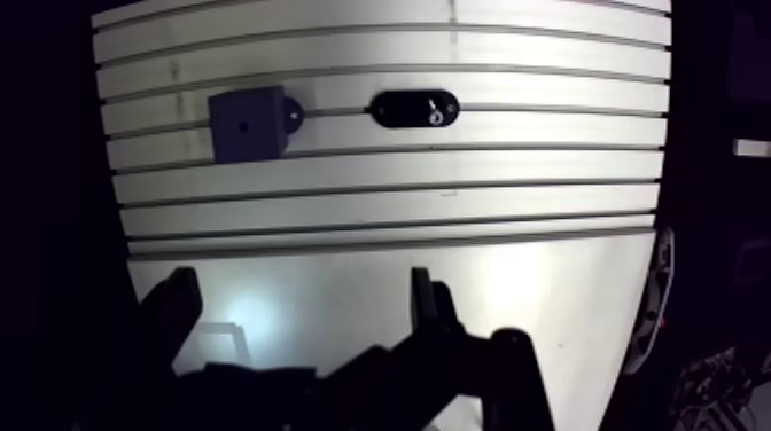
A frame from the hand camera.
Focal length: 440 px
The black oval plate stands five centimetres high.
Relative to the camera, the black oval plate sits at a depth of fifty centimetres.
